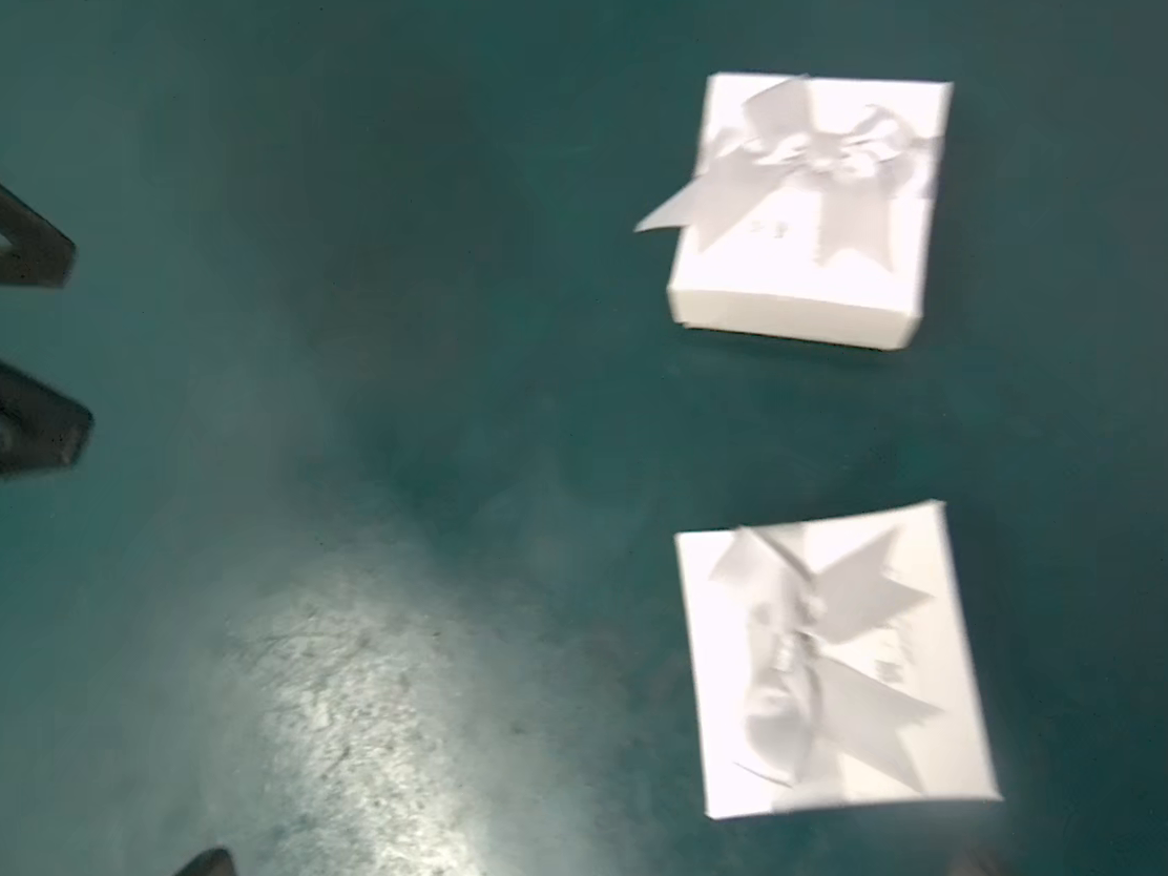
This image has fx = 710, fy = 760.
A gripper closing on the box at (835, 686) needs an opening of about 77 mm.
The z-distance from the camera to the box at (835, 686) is 203 mm.
